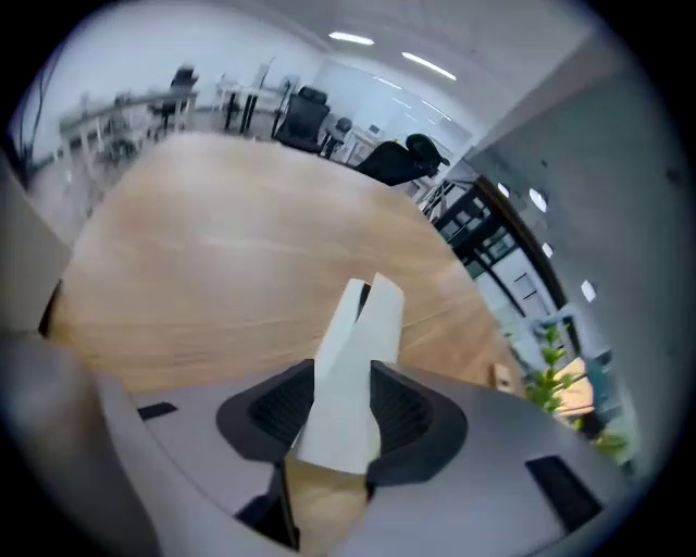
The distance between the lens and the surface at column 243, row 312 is 12.2 centimetres.
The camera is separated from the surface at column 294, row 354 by 12.3 centimetres.
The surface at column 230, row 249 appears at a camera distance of 14.7 centimetres.
